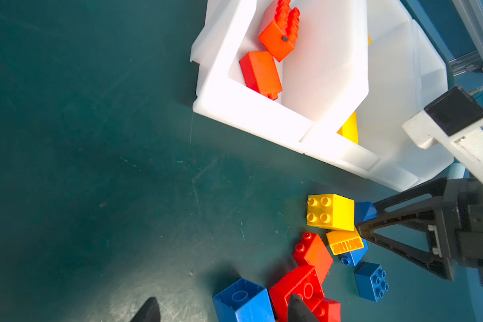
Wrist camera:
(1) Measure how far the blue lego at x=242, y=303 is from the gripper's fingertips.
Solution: 7.7 cm
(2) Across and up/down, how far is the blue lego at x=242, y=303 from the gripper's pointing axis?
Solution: 1.6 cm to the right, 6.2 cm down
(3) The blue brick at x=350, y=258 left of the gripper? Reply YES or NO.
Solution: NO
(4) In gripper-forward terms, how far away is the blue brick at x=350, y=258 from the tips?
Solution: 12.7 cm
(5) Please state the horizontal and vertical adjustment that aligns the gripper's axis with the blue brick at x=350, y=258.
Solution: 15.3 cm to the right, 11.4 cm down
